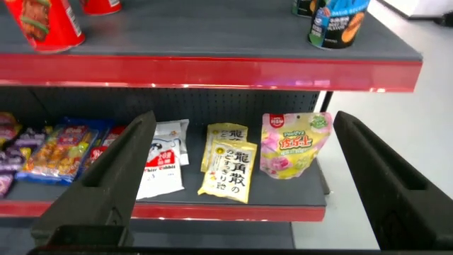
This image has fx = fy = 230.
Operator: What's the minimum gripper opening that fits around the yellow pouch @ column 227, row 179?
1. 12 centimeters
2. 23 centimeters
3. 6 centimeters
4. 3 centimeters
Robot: 1.
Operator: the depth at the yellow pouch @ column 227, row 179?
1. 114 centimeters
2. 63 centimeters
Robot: 2.
